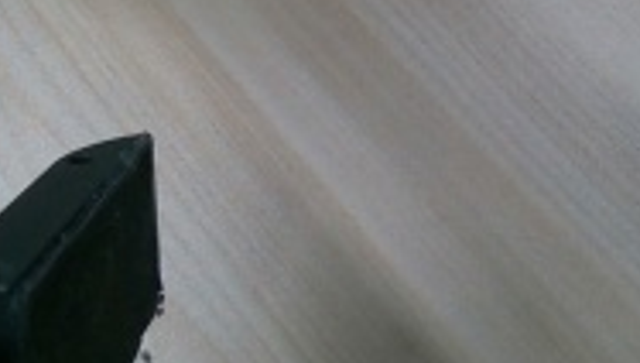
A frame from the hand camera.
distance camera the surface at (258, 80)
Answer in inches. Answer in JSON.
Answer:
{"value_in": 6.0}
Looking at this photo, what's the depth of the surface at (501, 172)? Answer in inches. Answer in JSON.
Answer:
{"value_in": 5.6}
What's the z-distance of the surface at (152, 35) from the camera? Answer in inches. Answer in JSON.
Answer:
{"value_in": 6.2}
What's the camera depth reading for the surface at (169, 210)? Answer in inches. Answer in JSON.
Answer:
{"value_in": 5.9}
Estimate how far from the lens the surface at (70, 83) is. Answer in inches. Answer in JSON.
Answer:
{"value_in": 6.2}
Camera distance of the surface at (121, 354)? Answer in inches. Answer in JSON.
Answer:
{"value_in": 3.4}
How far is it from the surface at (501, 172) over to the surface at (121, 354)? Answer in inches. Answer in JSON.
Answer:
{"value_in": 3.3}
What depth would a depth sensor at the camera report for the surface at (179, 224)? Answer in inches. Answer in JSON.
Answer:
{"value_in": 5.8}
